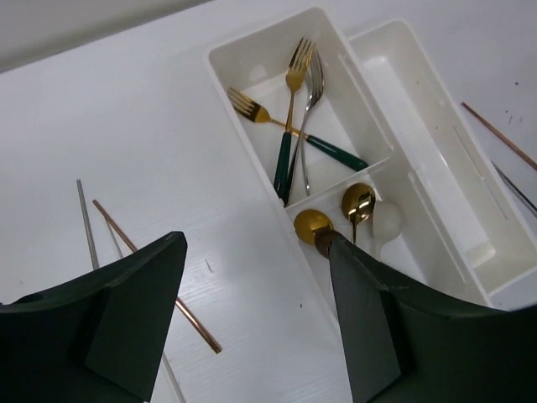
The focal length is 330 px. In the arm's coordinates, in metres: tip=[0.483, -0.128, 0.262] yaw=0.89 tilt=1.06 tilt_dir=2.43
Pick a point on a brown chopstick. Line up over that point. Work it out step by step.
Brown chopstick: pixel (487, 125)
Spot straight below the gripper: (251, 255)
Gap right in the image ≈ 0.306 m
Gap up in the image ≈ 0.169 m
Image right, in the arm's axes = (cos(yaw), sin(yaw)) = (cos(0.89), sin(0.89)) = (0.629, 0.777)
Image up, in the arm's axes = (-sin(yaw), cos(yaw)) = (-0.777, 0.629)
Move = gap right · image right + gap up · image up = 0.306 · (0.629, 0.777) + 0.169 · (-0.777, 0.629) = (0.061, 0.344) m
Goal = tip + move = (0.483, -0.128) + (0.061, 0.344) = (0.544, 0.216) m
Length of the move = √(0.061² + 0.344²) = 0.349 m
Lined up already (within 0.02 m)? 0.349 ≥ 0.02, so no
